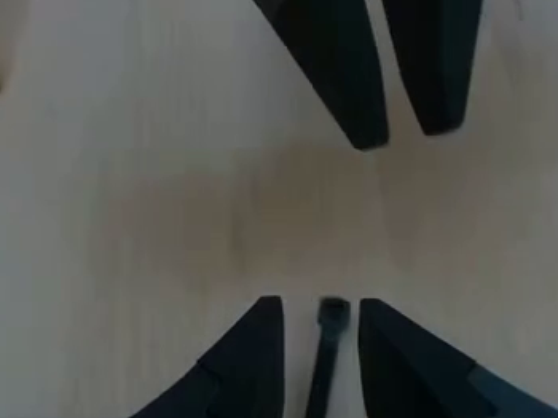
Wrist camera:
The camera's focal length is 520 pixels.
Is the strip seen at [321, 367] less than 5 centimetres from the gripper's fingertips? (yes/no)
yes

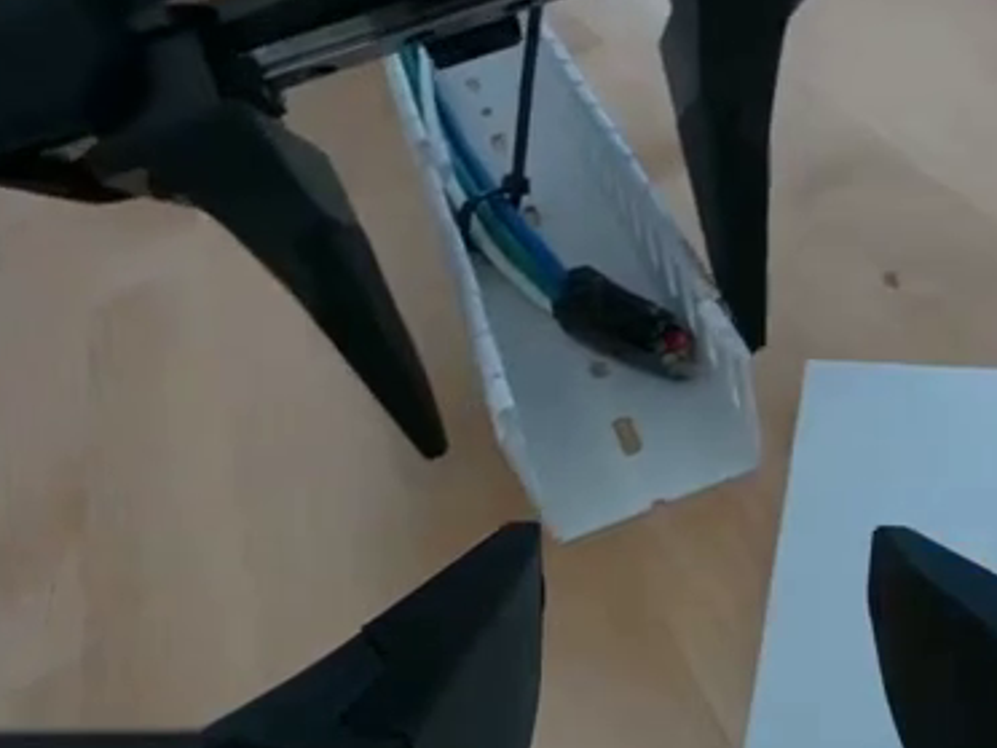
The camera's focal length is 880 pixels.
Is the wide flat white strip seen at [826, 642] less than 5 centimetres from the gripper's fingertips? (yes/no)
no

